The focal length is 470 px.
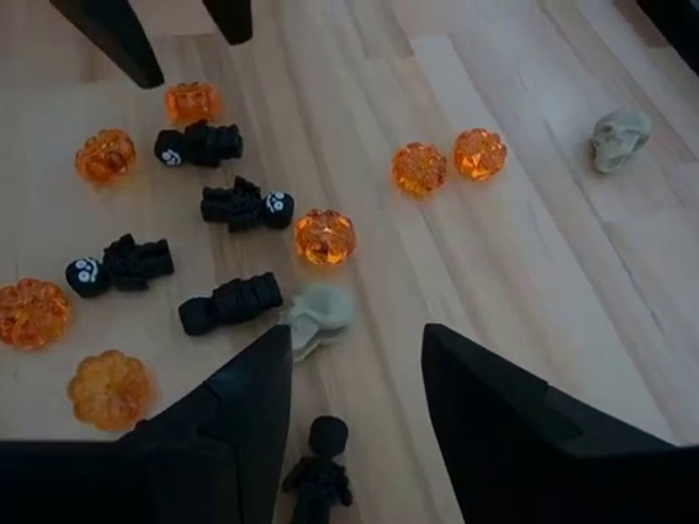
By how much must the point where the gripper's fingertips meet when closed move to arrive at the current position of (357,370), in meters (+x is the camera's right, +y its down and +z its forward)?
(0.001, 0.018, 0.055)

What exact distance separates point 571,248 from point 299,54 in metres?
0.154

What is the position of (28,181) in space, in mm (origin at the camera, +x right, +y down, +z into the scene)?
(-125, -32, 175)

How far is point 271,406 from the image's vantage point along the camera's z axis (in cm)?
7.9

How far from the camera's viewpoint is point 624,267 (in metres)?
0.207

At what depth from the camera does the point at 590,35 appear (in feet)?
0.913

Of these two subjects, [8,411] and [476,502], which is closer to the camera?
[476,502]

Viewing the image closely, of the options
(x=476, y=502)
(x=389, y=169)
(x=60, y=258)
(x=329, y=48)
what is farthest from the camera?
(x=329, y=48)

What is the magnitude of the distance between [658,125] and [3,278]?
30.3 cm

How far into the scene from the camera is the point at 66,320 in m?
0.153

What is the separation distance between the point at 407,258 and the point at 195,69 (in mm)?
132

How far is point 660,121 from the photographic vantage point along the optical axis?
253 mm

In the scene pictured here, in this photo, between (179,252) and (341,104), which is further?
(341,104)

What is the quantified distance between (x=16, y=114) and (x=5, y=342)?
0.104 m

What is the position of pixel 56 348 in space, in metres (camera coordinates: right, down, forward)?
(-0.097, 0.029, 0.149)

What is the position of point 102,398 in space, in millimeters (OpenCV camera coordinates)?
(-73, 40, 134)

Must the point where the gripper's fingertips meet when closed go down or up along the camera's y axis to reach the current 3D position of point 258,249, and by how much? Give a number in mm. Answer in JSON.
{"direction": "up", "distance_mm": 24}

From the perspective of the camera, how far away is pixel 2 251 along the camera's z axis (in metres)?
0.161

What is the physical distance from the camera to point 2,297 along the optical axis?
0.145 metres

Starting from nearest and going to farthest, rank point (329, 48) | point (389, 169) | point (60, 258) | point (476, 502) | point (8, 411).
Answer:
1. point (476, 502)
2. point (8, 411)
3. point (60, 258)
4. point (389, 169)
5. point (329, 48)

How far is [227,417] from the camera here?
6.3 centimetres

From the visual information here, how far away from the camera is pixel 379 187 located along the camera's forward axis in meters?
0.203

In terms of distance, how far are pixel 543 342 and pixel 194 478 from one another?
164 millimetres

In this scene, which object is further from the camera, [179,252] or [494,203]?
[494,203]

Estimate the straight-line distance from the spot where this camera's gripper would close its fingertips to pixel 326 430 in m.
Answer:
0.049

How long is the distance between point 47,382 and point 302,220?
0.102m

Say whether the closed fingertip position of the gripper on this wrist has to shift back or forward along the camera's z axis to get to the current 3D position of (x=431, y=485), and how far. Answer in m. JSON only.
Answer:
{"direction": "forward", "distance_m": 0.043}
